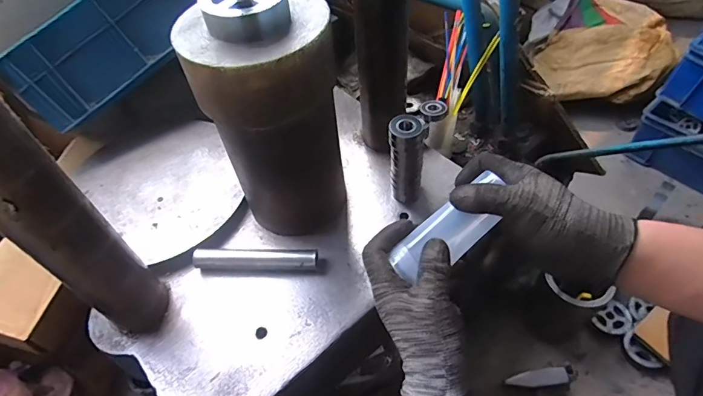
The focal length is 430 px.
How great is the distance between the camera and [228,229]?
574mm

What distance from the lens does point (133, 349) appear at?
0.480 metres

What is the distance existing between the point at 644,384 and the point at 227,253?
0.836 meters

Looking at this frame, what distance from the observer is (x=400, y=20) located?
49.8 centimetres

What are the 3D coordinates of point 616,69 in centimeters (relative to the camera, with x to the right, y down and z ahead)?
(74.9, -36.2, 121.9)

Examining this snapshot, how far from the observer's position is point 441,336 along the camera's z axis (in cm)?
34.6

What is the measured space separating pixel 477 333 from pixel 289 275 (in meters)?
0.497

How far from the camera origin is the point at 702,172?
3.474 ft

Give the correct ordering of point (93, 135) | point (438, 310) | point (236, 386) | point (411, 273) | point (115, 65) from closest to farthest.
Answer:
1. point (438, 310)
2. point (411, 273)
3. point (236, 386)
4. point (115, 65)
5. point (93, 135)

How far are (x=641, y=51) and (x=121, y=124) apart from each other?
4.426 feet

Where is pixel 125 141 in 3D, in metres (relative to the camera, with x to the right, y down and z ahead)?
(-0.361, -0.090, 0.689)

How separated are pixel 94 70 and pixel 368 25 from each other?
394 mm

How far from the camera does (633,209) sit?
1.086 metres

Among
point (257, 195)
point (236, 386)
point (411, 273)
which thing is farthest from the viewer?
point (257, 195)

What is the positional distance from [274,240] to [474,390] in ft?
1.696

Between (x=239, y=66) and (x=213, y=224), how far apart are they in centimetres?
24.8

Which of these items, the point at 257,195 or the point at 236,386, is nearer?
the point at 236,386

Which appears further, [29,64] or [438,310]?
[29,64]

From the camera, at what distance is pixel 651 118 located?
3.599ft

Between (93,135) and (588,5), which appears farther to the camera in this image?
(588,5)

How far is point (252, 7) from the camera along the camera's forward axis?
0.380 meters

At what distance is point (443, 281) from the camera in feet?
1.170

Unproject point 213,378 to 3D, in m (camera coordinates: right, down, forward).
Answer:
(-0.143, 0.187, 0.449)
